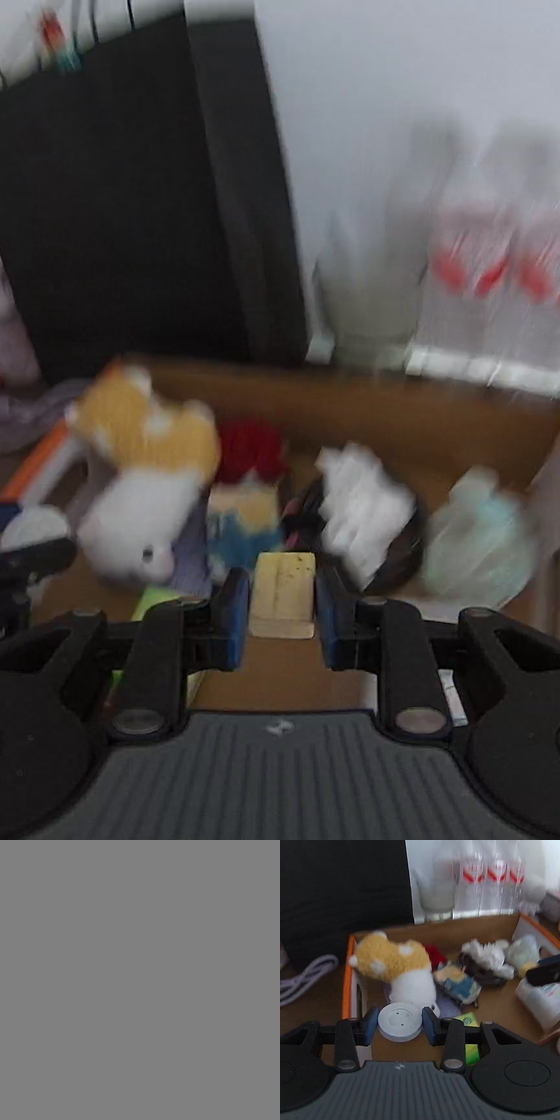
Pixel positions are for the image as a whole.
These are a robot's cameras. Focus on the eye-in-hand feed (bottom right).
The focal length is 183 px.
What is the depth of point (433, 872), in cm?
36.4
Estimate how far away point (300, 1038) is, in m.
0.075
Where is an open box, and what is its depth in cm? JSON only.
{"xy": [474, 929], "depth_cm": 31.0}
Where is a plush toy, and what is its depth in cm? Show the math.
Pixel: (402, 971)
Endpoints: (351, 956), (433, 980)
Apparent size = √((433 - 351)² + (980 - 956)²) = 85 px
Actual size ≈ 10.8 cm
Distance from the camera = focal length × actual size / apparent size = 183 × 10.8 / 85 = 23.3 cm
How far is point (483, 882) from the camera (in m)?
0.333
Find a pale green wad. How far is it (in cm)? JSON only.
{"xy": [521, 954], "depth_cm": 24.2}
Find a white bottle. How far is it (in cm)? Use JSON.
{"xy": [545, 1000], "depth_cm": 18.0}
